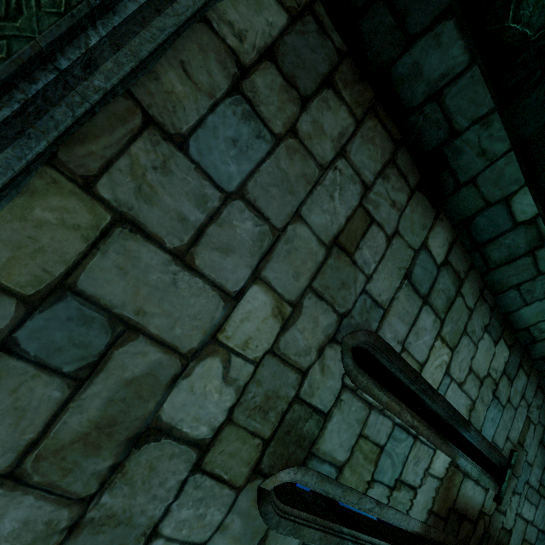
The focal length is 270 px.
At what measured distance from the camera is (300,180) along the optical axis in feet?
5.08

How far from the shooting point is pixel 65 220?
105 cm

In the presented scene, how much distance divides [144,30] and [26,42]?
453 mm

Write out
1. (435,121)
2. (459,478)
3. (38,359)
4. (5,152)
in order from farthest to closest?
(459,478) → (435,121) → (38,359) → (5,152)

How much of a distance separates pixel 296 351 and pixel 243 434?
527 mm

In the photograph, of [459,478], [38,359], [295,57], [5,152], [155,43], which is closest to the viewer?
[5,152]

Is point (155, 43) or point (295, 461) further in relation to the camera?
point (295, 461)

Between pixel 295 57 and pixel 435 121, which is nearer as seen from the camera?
pixel 295 57

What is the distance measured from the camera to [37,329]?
102cm

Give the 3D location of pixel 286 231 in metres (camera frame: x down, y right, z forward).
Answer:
(-0.23, 0.08, 1.53)

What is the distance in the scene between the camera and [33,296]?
1.01 meters

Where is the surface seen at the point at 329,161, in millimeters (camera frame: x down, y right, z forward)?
(-671, 347, 1646)

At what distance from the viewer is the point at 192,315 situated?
1.30 m

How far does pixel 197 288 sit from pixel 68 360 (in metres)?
0.57

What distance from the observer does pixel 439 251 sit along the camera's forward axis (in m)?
2.24

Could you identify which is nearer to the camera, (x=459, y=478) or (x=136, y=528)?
(x=136, y=528)

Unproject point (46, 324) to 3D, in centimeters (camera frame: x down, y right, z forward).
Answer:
(20, -86, 104)

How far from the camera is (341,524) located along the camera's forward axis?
1.97 meters

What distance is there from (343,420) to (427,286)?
1.22 meters

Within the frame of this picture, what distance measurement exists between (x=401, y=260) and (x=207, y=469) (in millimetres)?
1800

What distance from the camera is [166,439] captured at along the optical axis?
4.18 feet

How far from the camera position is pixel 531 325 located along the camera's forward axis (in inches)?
114

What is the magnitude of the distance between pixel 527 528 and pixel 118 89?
5.99 m
